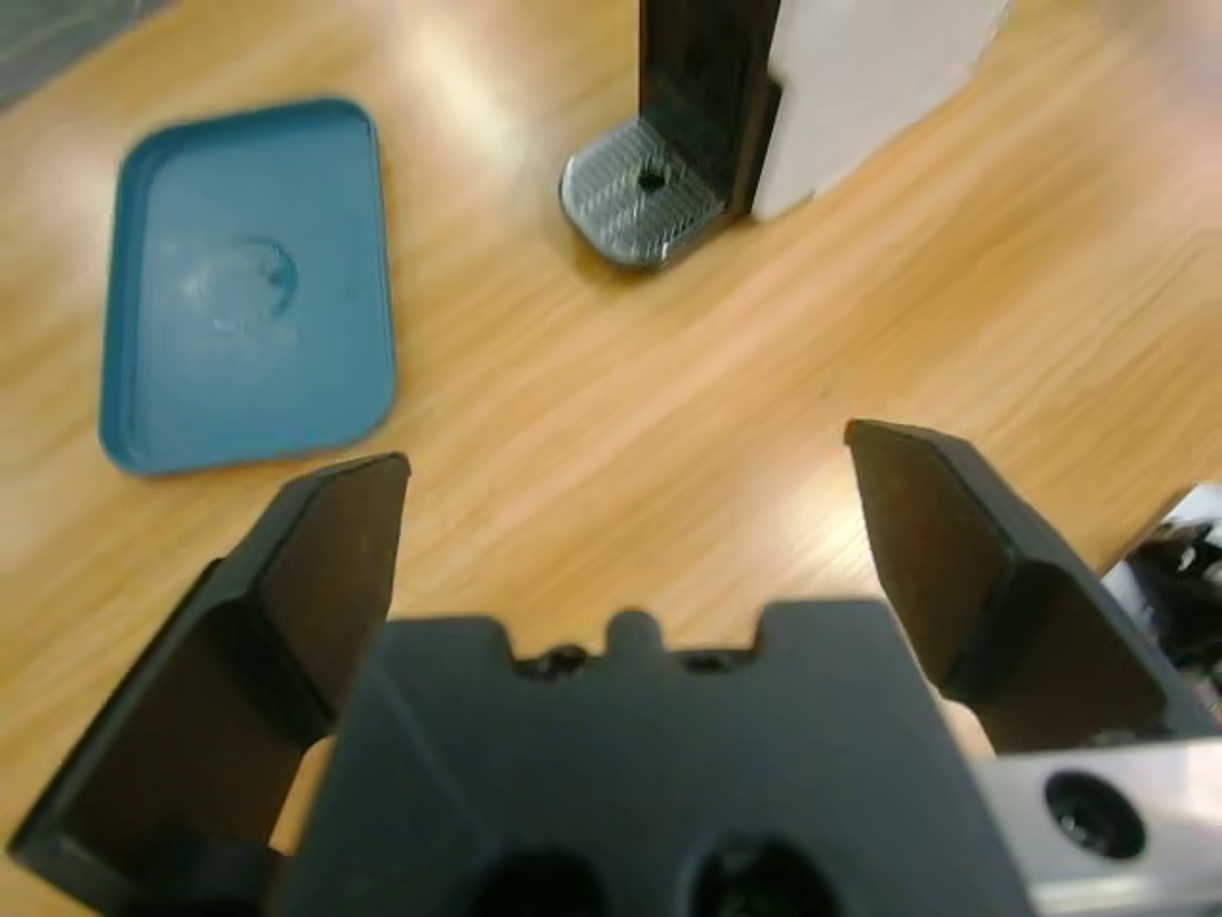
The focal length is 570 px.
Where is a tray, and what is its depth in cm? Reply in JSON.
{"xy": [249, 348], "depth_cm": 33.9}
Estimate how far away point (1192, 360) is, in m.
0.330
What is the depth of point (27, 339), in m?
0.342
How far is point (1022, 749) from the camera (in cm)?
7.6
